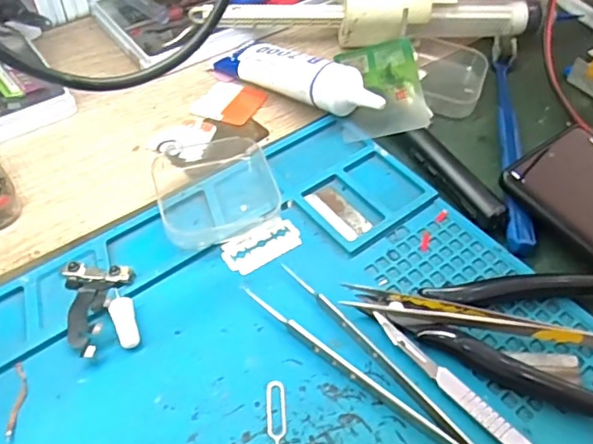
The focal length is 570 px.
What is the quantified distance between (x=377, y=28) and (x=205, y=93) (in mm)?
127

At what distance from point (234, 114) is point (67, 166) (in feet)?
0.353

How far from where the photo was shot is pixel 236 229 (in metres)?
0.301

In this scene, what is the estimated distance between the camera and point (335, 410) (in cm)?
24.5

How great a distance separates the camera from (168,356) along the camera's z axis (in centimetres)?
25.8

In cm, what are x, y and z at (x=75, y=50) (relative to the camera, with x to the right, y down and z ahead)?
(-16.0, -12.4, 41.1)

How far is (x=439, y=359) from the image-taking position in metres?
0.258

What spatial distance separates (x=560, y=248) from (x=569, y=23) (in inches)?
9.51

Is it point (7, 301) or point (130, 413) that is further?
point (7, 301)

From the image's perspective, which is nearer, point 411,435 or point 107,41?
point 411,435

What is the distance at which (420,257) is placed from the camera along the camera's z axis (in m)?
0.300

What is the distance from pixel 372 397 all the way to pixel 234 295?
0.082m

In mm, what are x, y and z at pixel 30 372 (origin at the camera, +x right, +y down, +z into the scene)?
(-117, 66, 249)

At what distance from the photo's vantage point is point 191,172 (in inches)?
13.30

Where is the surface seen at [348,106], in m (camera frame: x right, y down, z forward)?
(0.031, -0.070, 0.342)

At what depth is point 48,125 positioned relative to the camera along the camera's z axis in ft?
1.172

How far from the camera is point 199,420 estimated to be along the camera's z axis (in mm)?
240

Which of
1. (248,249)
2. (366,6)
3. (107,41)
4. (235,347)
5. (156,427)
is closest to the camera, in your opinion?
(156,427)

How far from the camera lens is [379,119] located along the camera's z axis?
1.156 ft

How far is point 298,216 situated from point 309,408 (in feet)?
0.352

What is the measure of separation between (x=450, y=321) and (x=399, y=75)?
0.174m

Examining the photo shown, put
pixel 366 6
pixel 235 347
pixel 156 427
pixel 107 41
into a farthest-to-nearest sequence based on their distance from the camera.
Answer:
pixel 107 41, pixel 366 6, pixel 235 347, pixel 156 427

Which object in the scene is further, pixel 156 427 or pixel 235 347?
pixel 235 347
